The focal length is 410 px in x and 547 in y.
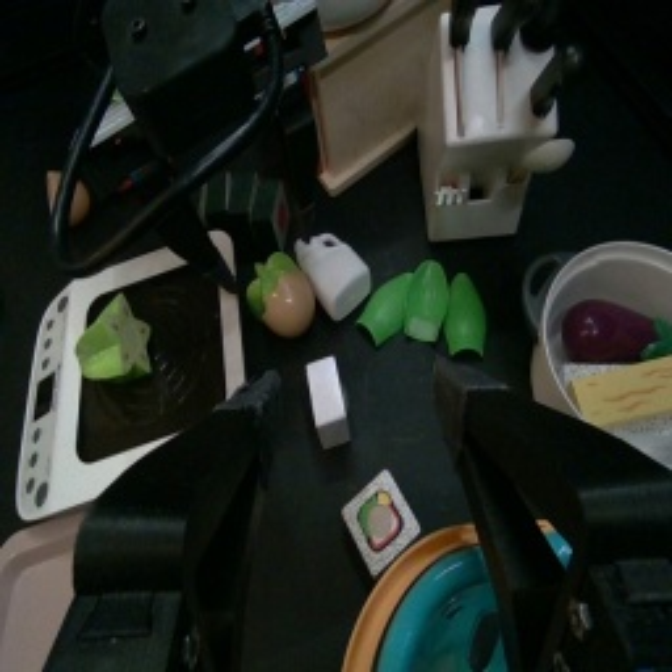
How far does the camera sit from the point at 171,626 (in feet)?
0.219

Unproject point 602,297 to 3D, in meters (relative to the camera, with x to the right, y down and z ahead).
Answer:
(0.182, -0.019, 0.282)

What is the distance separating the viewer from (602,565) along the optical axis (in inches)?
2.79

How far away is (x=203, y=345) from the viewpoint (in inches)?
12.18

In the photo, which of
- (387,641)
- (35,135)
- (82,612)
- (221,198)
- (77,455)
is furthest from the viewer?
(35,135)

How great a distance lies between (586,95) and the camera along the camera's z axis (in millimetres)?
401

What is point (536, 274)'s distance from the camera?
277 mm

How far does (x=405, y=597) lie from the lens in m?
0.142

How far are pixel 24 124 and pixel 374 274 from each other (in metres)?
0.475

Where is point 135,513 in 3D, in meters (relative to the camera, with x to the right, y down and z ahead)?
(-0.036, 0.024, 0.072)

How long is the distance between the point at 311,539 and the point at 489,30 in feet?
0.872

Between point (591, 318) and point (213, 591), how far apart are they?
269 millimetres

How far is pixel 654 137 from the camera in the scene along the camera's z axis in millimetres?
366

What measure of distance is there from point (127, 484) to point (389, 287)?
0.894 ft

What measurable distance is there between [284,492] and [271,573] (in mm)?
40

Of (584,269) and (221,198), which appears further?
(221,198)

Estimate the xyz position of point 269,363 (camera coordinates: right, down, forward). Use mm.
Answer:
(-55, 18, 331)

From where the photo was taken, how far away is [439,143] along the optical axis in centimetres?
28.1

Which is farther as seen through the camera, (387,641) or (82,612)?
(387,641)

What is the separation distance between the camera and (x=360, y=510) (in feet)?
0.845

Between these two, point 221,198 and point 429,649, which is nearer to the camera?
point 429,649

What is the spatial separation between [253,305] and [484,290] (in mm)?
185

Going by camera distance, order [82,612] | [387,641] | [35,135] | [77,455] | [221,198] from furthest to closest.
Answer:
[35,135]
[221,198]
[77,455]
[387,641]
[82,612]
